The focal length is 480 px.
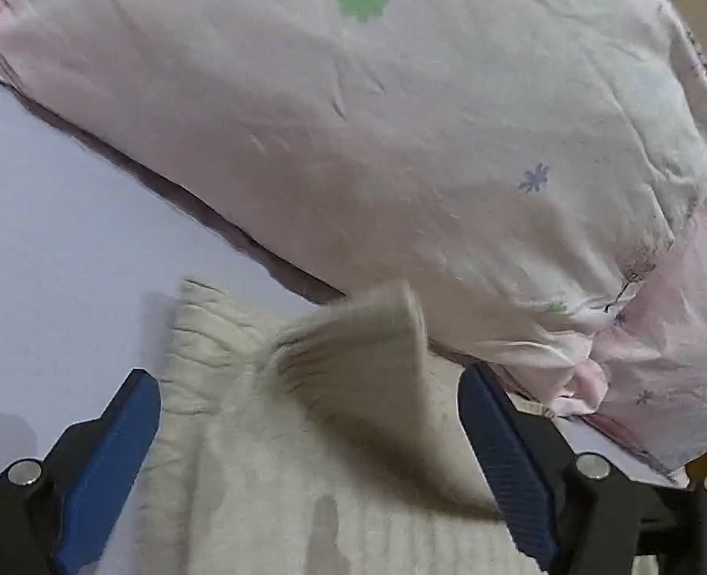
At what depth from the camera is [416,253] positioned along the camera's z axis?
26.5 cm

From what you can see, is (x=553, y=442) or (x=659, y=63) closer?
(x=553, y=442)

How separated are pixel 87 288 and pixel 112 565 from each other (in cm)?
10.9

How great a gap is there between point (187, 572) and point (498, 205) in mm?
230

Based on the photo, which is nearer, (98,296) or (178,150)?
(98,296)

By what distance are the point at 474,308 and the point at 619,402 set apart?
0.276 m

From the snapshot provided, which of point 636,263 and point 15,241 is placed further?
point 636,263

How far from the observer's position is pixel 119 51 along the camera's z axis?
0.185m

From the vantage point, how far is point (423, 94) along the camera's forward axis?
0.214 m

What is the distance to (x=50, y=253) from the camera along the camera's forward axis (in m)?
0.168

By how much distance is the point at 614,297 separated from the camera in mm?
367

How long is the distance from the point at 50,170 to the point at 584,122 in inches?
11.35

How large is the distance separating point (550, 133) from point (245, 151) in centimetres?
16.5

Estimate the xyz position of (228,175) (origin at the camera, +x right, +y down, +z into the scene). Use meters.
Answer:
(-0.062, -0.055, 0.227)

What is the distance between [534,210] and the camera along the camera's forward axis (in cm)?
26.4

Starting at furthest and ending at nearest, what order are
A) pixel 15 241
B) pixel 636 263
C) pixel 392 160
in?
1. pixel 636 263
2. pixel 392 160
3. pixel 15 241

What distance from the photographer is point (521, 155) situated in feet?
0.794

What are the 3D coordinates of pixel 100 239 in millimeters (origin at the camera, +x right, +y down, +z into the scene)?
(-112, -20, 191)

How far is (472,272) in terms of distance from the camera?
0.919ft

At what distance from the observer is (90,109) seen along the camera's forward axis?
20.2 cm

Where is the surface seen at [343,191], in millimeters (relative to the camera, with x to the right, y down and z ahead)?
(-5, -48, 234)

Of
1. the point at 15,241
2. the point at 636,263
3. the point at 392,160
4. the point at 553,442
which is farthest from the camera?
the point at 636,263

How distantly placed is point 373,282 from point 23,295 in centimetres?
18.6
